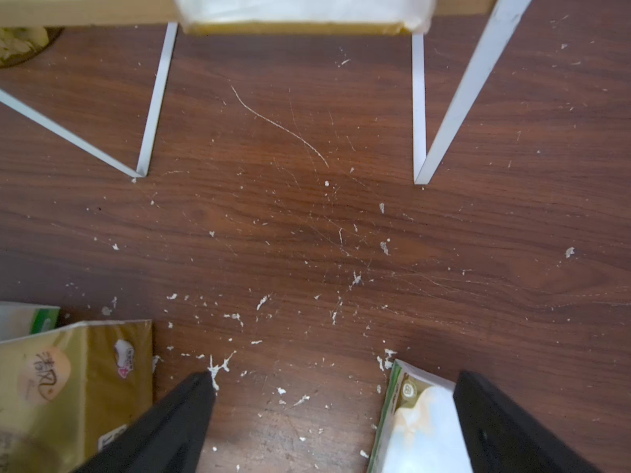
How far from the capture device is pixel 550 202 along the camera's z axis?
0.245 meters

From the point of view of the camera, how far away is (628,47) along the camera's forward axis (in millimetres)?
273

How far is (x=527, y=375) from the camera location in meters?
0.214

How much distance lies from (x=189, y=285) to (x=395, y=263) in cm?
19.9

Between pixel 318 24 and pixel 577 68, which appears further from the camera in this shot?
pixel 577 68

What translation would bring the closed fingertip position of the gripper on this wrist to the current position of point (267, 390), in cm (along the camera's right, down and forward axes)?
(-4.4, 7.4, 13.6)

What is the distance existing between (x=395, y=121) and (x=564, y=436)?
0.963 ft

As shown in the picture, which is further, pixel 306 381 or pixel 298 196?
pixel 298 196

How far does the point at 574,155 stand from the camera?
252mm

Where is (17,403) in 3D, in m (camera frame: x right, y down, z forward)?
(-0.188, 0.098, 0.172)

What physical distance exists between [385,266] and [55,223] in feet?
1.154

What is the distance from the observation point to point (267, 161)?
0.284 meters

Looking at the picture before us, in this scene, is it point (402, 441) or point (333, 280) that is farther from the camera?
point (333, 280)

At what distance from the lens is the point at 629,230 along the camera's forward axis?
23.2 cm

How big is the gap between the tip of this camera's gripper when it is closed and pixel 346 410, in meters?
0.154

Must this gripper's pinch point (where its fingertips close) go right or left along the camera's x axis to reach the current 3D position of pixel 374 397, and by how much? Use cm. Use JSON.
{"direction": "right", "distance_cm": 4.7}

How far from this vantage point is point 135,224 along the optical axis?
28.3 centimetres

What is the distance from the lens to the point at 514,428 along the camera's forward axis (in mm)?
63

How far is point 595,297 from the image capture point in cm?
22.2

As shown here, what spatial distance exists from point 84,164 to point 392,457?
39.8cm

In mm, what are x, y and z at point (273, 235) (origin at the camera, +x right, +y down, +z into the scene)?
(-41, 0, 264)

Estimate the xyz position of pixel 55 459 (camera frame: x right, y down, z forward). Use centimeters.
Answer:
(-15.8, 12.6, 16.5)

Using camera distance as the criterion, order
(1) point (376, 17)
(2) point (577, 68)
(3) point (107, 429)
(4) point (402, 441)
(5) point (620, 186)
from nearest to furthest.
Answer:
(1) point (376, 17), (4) point (402, 441), (3) point (107, 429), (5) point (620, 186), (2) point (577, 68)

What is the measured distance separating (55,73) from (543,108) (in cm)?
57.3

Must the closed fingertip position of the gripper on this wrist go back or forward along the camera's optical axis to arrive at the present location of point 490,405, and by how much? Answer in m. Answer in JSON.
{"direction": "back", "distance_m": 0.023}

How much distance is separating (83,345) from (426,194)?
0.296 metres

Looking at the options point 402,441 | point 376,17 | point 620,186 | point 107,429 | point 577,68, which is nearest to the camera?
point 376,17
